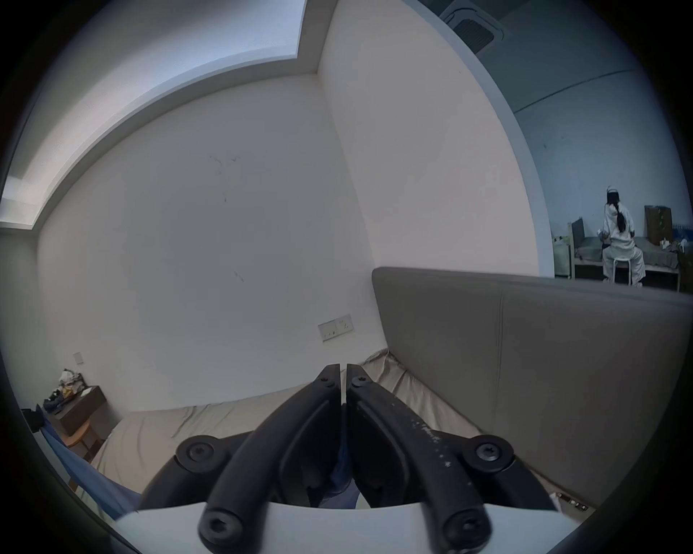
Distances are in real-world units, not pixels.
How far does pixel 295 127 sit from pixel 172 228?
0.855m

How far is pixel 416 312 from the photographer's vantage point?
68.3 cm

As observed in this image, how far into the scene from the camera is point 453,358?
20.39 inches

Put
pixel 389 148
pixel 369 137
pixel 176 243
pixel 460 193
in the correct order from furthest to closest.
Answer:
pixel 176 243 → pixel 369 137 → pixel 389 148 → pixel 460 193

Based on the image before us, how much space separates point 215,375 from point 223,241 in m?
0.726

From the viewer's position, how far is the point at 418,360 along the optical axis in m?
0.759

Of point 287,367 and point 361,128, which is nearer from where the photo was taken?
point 361,128

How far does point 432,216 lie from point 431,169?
140 millimetres

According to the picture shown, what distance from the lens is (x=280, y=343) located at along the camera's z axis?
0.985 meters

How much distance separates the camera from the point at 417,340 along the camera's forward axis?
72.7cm

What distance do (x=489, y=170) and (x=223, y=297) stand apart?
1.126 meters

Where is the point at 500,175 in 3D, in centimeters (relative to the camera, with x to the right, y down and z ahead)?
(31.2, -20.8, 30.5)

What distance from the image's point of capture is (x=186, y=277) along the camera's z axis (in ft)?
2.747

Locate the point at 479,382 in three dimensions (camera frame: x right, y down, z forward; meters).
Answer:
(0.349, 0.277, 0.417)

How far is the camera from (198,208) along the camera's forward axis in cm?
83.0

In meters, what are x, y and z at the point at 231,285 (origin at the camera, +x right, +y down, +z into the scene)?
(-0.567, 0.040, 0.905)

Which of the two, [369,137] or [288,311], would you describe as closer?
[369,137]

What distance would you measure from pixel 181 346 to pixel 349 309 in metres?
0.968

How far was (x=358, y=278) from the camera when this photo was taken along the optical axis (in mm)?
1065

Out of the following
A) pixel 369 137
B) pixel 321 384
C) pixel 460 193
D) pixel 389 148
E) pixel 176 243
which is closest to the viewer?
pixel 321 384

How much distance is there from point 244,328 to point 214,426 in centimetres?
55.9

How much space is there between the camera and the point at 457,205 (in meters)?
0.457
